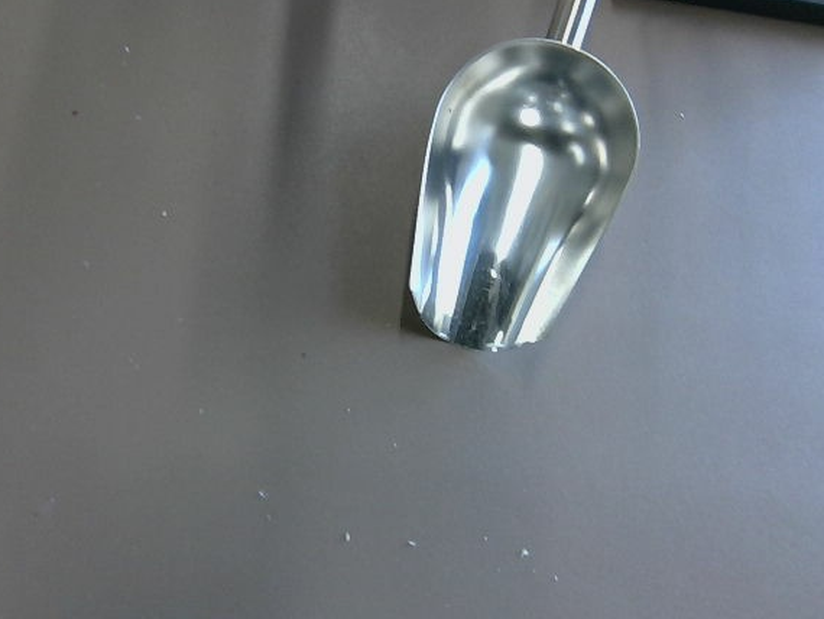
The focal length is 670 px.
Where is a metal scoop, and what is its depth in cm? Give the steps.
Position in the image: (535, 130)
Edges: (436, 115), (636, 155)
Span in the image = √((636 − 436)² + (155 − 115)²) = 204 px
Real span ≈ 9.6 cm
Distance = focal length × real span / span in the image = 670 × 9.6 / 204 = 31.5 cm
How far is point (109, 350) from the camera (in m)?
0.31
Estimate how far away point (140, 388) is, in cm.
30.5
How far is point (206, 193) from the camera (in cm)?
33.1
